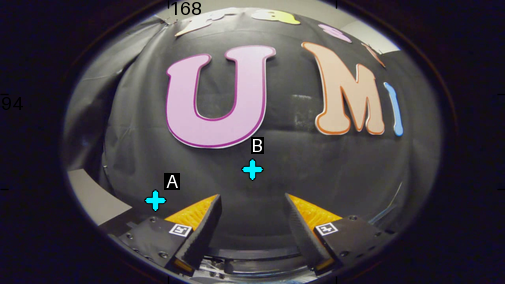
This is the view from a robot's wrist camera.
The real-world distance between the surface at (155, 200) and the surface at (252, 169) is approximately thirty-four centimetres.
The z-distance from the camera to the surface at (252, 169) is twenty-seven centimetres.
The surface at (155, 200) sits twenty-nine centimetres from the camera.
